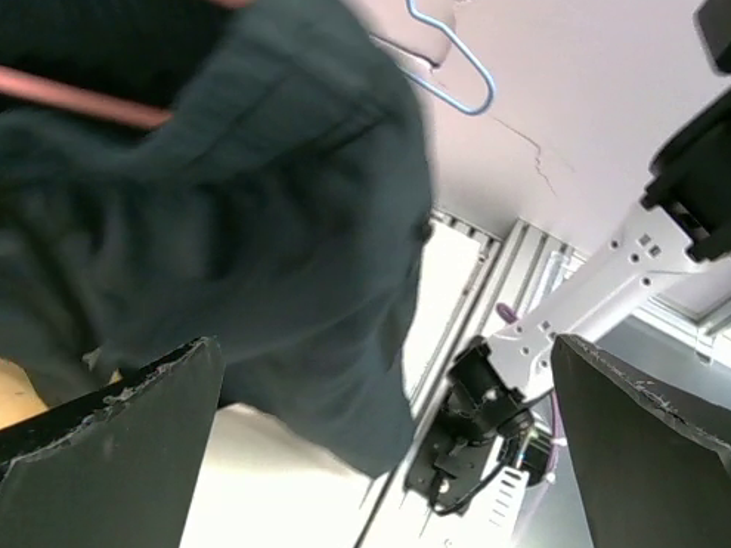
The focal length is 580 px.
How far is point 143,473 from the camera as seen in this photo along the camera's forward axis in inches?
4.10

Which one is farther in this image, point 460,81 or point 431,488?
point 460,81

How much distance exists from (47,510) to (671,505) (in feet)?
0.292

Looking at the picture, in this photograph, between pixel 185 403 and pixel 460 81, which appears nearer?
pixel 185 403

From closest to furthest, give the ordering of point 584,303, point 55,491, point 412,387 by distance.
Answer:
point 55,491
point 584,303
point 412,387

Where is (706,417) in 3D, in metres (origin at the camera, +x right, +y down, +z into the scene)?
(0.054, 0.022, 0.088)

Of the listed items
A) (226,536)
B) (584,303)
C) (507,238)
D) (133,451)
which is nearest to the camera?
(133,451)

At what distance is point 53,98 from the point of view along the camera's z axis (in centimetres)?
16.5

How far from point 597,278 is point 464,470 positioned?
269mm

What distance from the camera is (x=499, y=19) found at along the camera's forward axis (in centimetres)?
61.3

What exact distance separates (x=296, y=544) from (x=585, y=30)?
0.575m

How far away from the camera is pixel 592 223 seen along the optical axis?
740 millimetres

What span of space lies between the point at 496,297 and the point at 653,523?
2.085ft

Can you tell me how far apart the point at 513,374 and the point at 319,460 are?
0.711 ft

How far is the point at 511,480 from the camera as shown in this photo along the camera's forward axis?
0.589m

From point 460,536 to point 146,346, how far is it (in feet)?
1.448

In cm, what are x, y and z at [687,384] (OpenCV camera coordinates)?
(40.2, 13.8, 69.9)

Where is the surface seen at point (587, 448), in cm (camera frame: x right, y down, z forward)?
(4.8, 3.8, 12.2)

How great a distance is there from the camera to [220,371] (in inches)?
6.00

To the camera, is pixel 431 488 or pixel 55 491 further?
pixel 431 488

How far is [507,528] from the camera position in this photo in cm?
56.1

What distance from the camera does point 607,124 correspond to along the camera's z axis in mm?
638

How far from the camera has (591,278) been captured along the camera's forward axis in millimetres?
411
